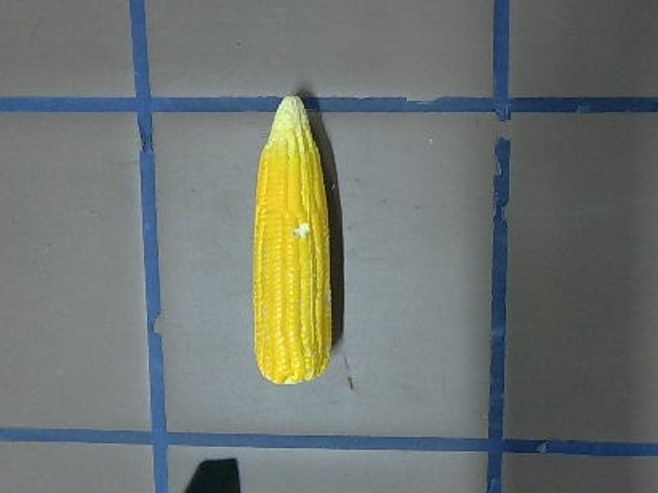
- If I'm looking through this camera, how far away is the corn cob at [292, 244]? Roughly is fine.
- 48 centimeters
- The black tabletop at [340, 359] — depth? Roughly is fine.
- not in frame
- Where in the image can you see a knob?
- not in this picture
